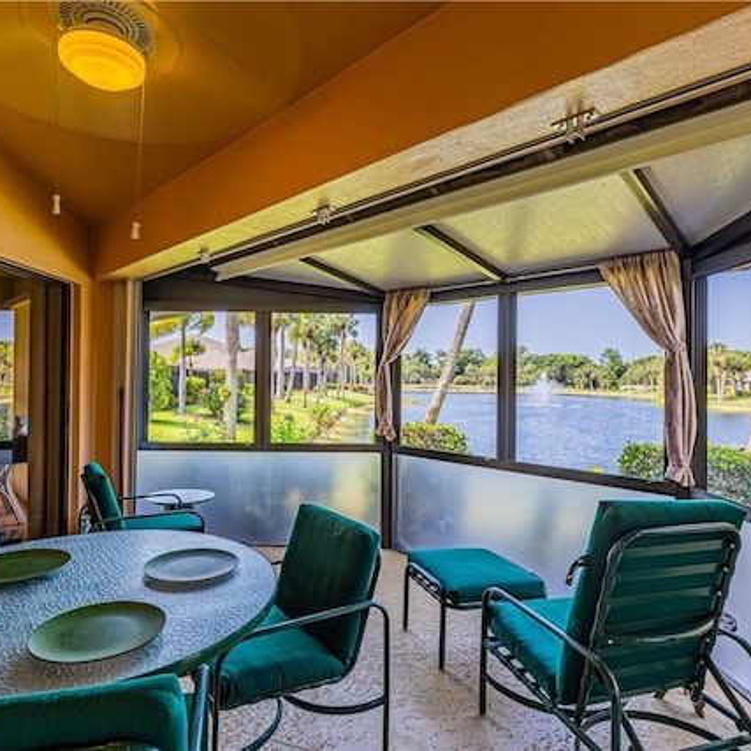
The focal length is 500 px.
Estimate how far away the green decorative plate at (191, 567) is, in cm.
189.1
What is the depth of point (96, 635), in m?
1.39
